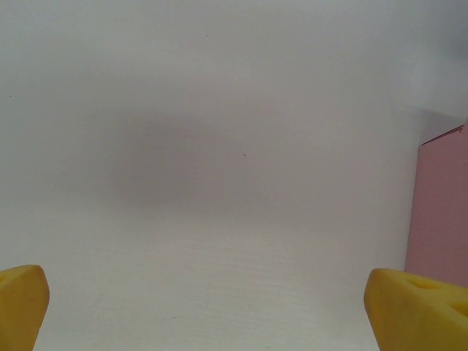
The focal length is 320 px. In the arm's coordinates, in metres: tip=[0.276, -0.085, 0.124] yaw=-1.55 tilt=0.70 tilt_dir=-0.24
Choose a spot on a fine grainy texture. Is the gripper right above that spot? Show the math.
Fine grainy texture: pixel (115, 95)
Spot straight below the gripper: (175, 258)
Error right in the image ≈ -0.044 m
Error up in the image ≈ 0.108 m
Image right, in the arm's axes = (cos(yaw), sin(yaw)) = (cos(-1.55), sin(-1.55)) = (0.021, -1.000)
Image up, in the arm's axes = (-sin(yaw), cos(yaw)) = (1.000, 0.021)
Move = error right · image right + error up · image up = -0.044 · (0.021, -1.000) + 0.108 · (1.000, 0.021) = (0.107, 0.046) m
Goal = tip + move = (0.276, -0.085) + (0.107, 0.046) = (0.383, -0.039) m
Length of the move = √(0.107² + 0.046²) = 0.116 m
Lined up (within 0.02 m)? 0.116 ≥ 0.02, so no
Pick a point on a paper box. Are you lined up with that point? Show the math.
Paper box: pixel (438, 237)
Spot straight below the gripper: (175, 258)
Error right in the image ≈ 0.161 m
Error up in the image ≈ 0.013 m
Image right, in the arm's axes = (cos(yaw), sin(yaw)) = (cos(-1.55), sin(-1.55)) = (0.021, -1.000)
Image up, in the arm's axes = (-sin(yaw), cos(yaw)) = (1.000, 0.021)
Move = error right · image right + error up · image up = 0.161 · (0.021, -1.000) + 0.013 · (1.000, 0.021) = (0.016, -0.161) m
Goal = tip + move = (0.276, -0.085) + (0.016, -0.161) = (0.292, -0.246) m
Length of the move = √(0.016² + (-0.161)²) = 0.162 m
Lined up (within 0.02 m)? 0.162 ≥ 0.02, so no
